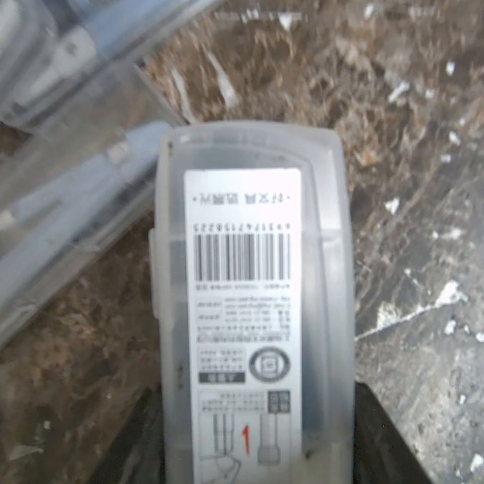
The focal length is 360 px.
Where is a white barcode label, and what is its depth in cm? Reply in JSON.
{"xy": [243, 205], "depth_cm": 6.9}
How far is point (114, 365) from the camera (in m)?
0.137
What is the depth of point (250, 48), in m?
0.140
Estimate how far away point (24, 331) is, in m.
0.144
